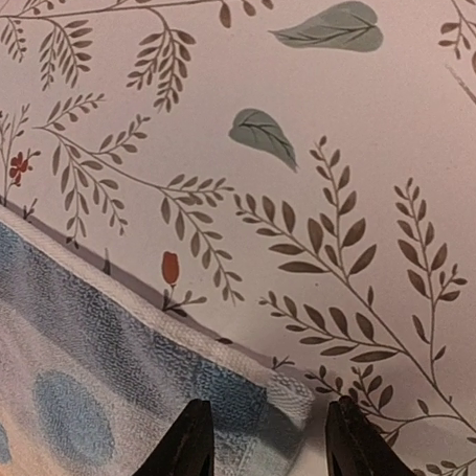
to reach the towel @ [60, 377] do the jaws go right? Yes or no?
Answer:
No
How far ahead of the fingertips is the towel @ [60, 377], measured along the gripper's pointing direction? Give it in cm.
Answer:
2.2
